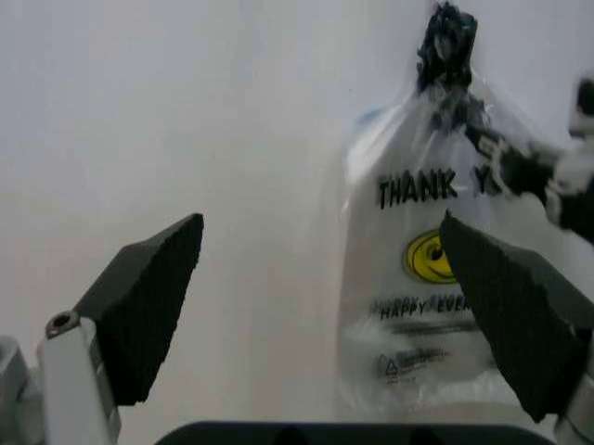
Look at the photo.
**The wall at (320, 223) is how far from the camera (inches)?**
18.4

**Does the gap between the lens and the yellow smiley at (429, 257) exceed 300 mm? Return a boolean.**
True

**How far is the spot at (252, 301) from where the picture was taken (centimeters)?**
47.9

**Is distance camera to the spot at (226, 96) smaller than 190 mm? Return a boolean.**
False

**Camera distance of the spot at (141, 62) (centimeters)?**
42.2

